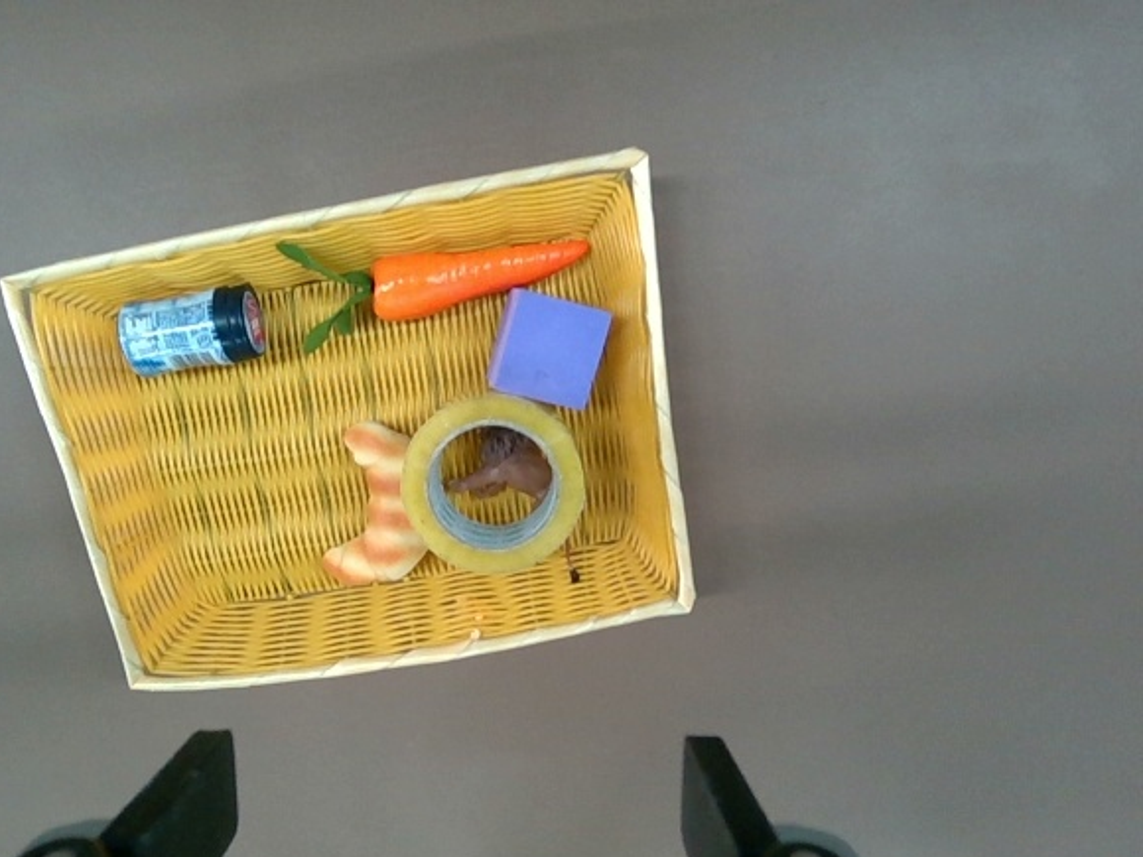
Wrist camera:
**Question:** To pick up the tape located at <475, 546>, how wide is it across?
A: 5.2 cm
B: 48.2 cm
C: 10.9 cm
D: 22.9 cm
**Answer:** C: 10.9 cm

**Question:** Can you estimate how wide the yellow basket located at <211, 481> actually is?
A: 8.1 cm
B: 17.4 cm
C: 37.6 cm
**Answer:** C: 37.6 cm

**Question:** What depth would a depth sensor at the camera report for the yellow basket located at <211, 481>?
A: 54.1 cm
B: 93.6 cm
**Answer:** A: 54.1 cm

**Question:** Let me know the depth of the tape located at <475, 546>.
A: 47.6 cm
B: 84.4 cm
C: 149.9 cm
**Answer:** A: 47.6 cm

